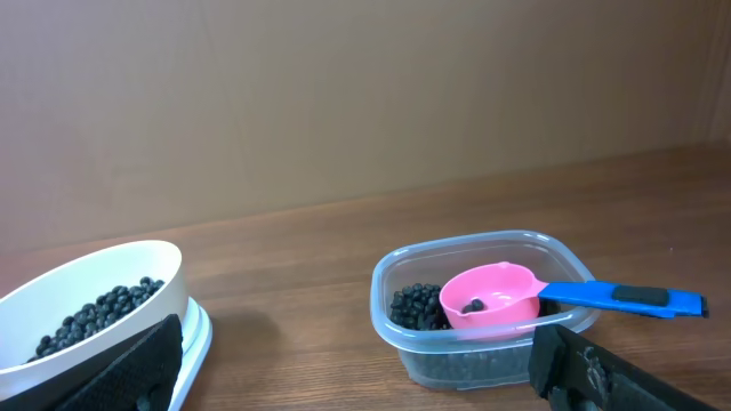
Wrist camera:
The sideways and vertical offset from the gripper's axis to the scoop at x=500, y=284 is 4.6 inches right and 4.7 inches down.
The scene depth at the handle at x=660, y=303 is 8.1 inches.
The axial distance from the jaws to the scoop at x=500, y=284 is 7.3 inches.
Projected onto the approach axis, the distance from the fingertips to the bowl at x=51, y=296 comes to 8.4 inches.
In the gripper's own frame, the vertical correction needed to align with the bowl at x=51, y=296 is 6.2 inches down.
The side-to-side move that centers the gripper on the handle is 6.6 inches right.
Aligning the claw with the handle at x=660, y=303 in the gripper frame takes 6.6 inches right and 2.5 inches down.
